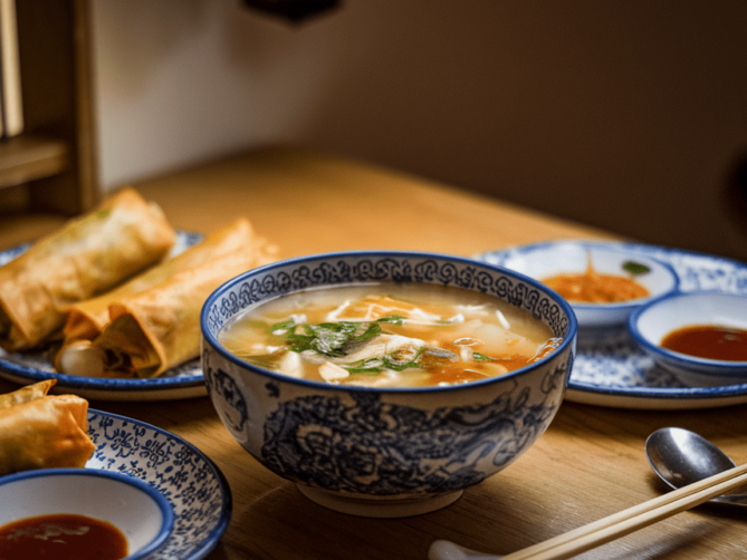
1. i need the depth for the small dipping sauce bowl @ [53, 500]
The depth is 56.8 cm.
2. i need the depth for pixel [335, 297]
The depth is 65.6 cm.
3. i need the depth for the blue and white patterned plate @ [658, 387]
The depth is 71.9 cm.
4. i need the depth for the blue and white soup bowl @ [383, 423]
The depth is 53.4 cm.
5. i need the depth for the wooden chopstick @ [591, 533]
The depth is 56.6 cm.
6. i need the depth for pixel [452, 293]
The depth is 65.5 cm.
